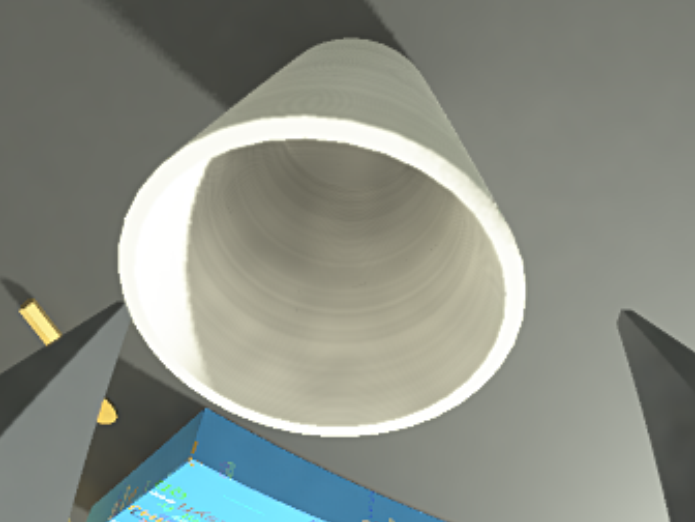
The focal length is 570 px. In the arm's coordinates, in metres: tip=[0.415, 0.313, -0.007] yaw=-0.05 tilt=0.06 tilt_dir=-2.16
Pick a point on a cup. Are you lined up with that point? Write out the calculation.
Cup: pixel (325, 253)
Where the gripper would land: (383, 165)
Offset right in the picture ≈ -0.013 m
Offset up in the picture ≈ -0.011 m
Picture right, in the arm's axes = (cos(yaw), sin(yaw)) = (cos(-0.05), sin(-0.05)) = (0.999, -0.050)
Picture up, in the arm's axes = (-sin(yaw), cos(yaw)) = (0.050, 0.999)
Move = offset right × picture right + offset up × picture up = -0.013 × (0.999, -0.050) + (-0.011) × (0.050, 0.999) = (-0.014, -0.010) m
New position = tip + move = (0.415, 0.313) + (-0.014, -0.010) = (0.401, 0.303) m
Distance to move = √((-0.014)² + (-0.010)²) = 0.017 m
Lined up (within 0.02 m)? 0.017 < 0.02, so yes
